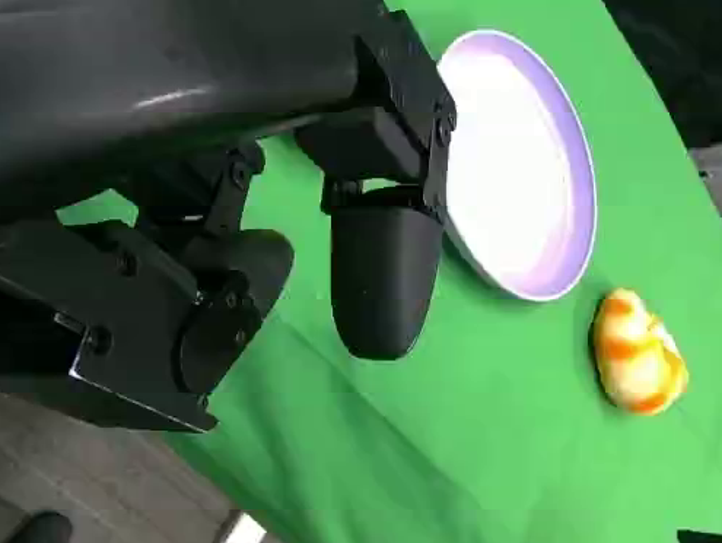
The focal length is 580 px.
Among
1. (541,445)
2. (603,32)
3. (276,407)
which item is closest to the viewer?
(276,407)

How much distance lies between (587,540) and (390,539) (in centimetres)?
19.5

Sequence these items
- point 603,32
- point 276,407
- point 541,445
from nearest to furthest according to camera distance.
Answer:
point 276,407 → point 541,445 → point 603,32

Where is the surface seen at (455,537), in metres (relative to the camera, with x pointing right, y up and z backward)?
(0.054, -0.153, -0.332)

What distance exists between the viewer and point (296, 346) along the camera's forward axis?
0.283 m

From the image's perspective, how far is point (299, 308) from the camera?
0.288 meters

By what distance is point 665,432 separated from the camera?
524mm

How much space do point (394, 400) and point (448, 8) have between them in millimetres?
285

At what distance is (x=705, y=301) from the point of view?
63.9 centimetres

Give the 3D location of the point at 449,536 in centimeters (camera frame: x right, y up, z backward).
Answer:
(5.1, -15.1, -32.9)

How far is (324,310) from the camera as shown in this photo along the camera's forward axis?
0.298 m

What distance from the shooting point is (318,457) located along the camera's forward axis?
0.282 metres

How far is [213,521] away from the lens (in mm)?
1079

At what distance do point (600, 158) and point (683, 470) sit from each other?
0.303m

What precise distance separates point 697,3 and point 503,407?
872mm

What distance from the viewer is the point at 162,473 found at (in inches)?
40.80

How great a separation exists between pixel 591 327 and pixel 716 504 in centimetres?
27.0

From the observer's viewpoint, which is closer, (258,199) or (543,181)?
(258,199)

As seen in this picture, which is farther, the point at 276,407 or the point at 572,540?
the point at 572,540

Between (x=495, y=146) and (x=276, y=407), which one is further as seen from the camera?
(x=495, y=146)

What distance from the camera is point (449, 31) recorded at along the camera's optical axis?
40.8 centimetres

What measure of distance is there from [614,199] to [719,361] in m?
0.258

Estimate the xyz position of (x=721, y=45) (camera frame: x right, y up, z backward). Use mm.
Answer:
(599, 376, -928)
